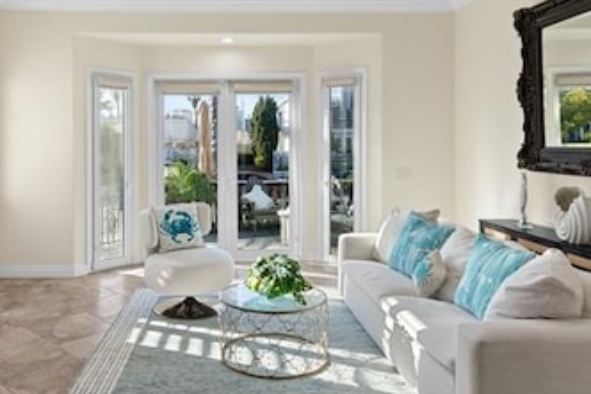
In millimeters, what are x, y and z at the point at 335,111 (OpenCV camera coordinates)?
(446, -1038, 6098)

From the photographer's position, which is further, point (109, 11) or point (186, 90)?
point (186, 90)

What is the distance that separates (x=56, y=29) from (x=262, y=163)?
2824 millimetres

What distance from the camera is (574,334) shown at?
251 cm

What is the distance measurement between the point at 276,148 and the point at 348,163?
0.87m

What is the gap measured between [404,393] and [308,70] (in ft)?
13.2

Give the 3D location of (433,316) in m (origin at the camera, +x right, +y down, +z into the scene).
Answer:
(0.77, 0.67, 3.16)

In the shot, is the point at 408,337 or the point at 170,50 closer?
the point at 408,337

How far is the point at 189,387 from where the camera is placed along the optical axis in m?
3.03

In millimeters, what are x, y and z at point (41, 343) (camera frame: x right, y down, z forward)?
(-1856, 1057, 3597)

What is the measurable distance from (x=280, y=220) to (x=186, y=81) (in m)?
2.07

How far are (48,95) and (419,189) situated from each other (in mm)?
4083

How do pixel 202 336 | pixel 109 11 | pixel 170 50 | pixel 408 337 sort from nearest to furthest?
pixel 408 337
pixel 202 336
pixel 109 11
pixel 170 50

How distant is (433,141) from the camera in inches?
224

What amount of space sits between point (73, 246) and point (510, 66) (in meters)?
4.56

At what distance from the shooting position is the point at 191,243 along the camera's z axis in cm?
457

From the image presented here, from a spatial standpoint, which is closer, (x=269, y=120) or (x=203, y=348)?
(x=203, y=348)

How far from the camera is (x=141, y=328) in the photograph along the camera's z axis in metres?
3.95

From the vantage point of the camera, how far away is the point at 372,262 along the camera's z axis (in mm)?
4486

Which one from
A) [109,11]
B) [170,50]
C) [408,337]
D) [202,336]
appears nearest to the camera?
[408,337]

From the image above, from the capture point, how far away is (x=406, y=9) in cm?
551

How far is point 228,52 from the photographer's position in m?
5.97

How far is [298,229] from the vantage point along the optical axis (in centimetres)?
630
